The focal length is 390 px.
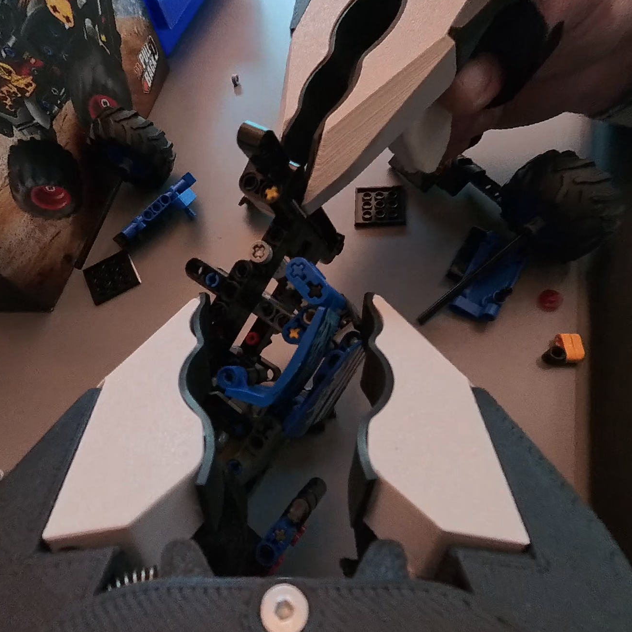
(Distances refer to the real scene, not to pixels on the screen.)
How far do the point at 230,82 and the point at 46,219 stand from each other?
207mm

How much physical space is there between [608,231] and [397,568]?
20.9 cm

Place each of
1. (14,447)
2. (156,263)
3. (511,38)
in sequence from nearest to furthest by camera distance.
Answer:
(511,38) → (14,447) → (156,263)

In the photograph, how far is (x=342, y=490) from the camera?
0.595 feet

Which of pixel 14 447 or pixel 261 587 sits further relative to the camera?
pixel 14 447

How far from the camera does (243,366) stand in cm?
13.0

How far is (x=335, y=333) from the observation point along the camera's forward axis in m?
0.132

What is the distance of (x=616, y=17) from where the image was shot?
172 mm

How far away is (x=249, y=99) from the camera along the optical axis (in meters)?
0.336

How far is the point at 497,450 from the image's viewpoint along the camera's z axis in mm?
77

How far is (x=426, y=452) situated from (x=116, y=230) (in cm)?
27.5

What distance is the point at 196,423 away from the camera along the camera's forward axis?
0.257 ft

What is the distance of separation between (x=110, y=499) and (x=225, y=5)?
1.639ft

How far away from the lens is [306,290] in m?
0.125

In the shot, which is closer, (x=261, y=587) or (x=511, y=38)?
(x=261, y=587)

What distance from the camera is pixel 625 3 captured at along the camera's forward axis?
171mm

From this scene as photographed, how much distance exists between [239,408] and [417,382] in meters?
0.061

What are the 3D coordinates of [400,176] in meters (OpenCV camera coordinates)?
(0.056, -0.093, 0.278)

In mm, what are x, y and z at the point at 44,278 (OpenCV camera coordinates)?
(-174, -23, 236)

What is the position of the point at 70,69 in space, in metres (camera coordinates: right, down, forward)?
(-0.158, -0.156, 0.248)

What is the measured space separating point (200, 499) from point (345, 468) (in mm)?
130

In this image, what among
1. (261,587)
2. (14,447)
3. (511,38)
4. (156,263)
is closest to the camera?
(261,587)

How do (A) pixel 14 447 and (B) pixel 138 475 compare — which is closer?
(B) pixel 138 475
